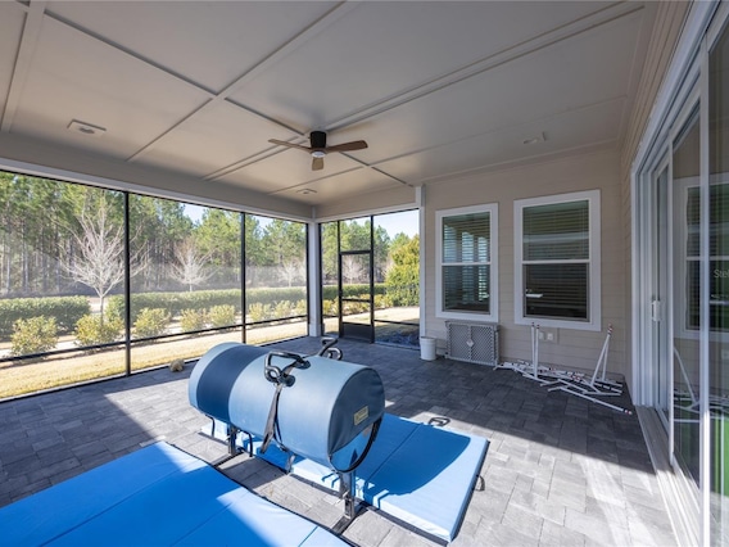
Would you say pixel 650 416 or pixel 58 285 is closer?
pixel 650 416

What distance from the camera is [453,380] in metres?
4.37

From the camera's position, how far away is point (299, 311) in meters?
7.31

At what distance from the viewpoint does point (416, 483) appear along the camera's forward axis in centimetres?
215

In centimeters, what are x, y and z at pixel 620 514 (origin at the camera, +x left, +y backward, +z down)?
(-153, -198, 144)

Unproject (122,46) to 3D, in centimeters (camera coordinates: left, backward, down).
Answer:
(172, -215, -160)

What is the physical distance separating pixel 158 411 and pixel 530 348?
493 cm

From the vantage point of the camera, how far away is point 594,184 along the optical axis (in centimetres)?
439

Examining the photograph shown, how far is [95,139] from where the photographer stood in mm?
3549

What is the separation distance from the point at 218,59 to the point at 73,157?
302 centimetres

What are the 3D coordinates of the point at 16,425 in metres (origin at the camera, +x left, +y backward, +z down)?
(3.49, -2.98, 1.52)

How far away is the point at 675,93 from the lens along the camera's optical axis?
2005 mm

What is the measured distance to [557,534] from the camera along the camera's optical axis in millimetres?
1818

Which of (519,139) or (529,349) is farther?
(529,349)

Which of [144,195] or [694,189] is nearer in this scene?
[694,189]

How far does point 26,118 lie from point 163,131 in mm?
1249

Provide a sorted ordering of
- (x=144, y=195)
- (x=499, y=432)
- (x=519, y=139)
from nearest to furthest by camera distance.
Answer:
(x=499, y=432)
(x=519, y=139)
(x=144, y=195)

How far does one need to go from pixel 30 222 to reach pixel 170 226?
1633mm

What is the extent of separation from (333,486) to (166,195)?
4.74 metres

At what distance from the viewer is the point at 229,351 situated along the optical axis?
248cm

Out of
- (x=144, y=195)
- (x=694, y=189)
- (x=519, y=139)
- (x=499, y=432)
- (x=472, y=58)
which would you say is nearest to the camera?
(x=694, y=189)

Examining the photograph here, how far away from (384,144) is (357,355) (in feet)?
11.8

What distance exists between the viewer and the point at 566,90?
288 centimetres
